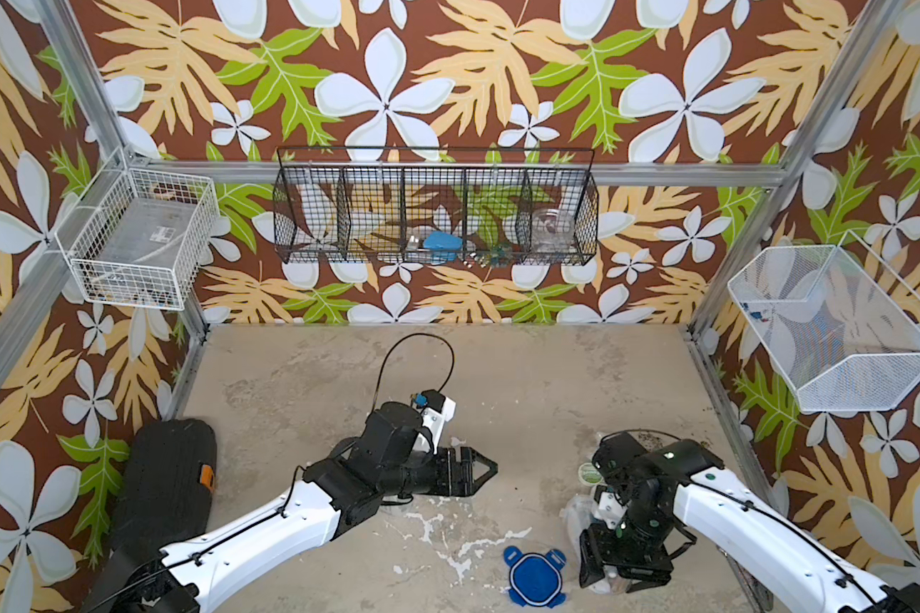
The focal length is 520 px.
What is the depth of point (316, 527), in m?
0.550
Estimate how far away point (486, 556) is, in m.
0.894
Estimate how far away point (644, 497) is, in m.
0.601
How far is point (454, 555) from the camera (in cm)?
89.4
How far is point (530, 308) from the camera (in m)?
1.241
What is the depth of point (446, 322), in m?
1.276
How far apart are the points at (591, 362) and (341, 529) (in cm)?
77.3
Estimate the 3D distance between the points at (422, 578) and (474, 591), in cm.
8.8
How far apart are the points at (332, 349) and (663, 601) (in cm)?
81.7
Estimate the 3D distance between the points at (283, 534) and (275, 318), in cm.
82.8
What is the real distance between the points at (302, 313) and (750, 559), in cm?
102.1
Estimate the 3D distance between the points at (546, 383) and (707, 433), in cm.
33.1
